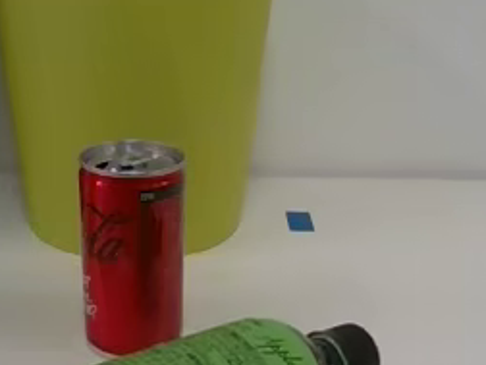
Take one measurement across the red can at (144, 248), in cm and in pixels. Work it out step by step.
Real size ≈ 5.0 cm
Edge pixels: (81, 248), (182, 248)
Size in pixels = 182 - 81 = 101 px
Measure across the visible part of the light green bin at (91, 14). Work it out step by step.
Real size ≈ 16.1 cm
Edge pixels: (4, 64), (258, 73)
Size in pixels = √((258 - 4)² + (73 - 64)²) = 254 px
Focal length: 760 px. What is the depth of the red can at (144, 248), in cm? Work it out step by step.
Depth = focal length · real size / size in pixels = 760 · 5.0 / 101 = 37.6 cm
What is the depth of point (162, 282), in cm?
38.2
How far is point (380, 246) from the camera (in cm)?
54.2
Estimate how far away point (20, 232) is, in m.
0.535
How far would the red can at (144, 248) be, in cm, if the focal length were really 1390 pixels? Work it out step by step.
Depth = focal length · real size / size in pixels = 1390 · 5.0 / 101 = 68.8 cm
